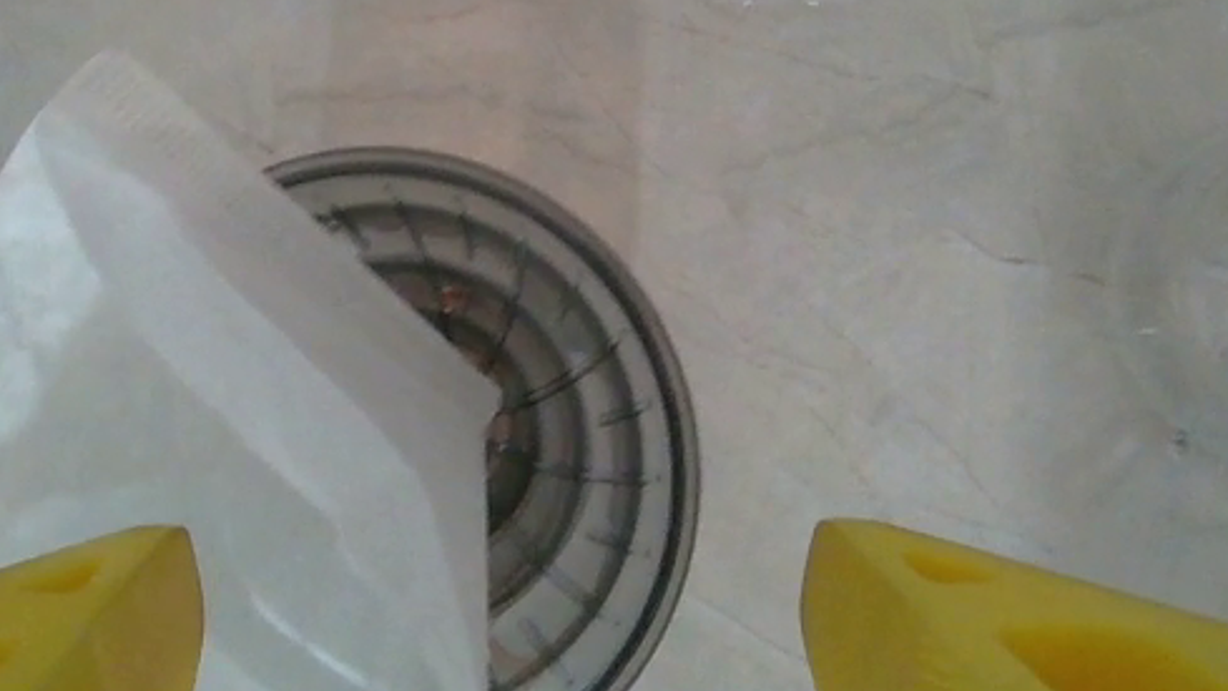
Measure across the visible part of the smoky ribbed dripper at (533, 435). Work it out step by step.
Real size ≈ 9.2 cm
Edge pixels: (431, 150), (625, 689)
Size in pixels = √((625 − 431)² + (689 − 150)²) = 573 px
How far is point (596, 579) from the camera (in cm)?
16.9
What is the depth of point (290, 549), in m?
0.137
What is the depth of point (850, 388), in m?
0.312
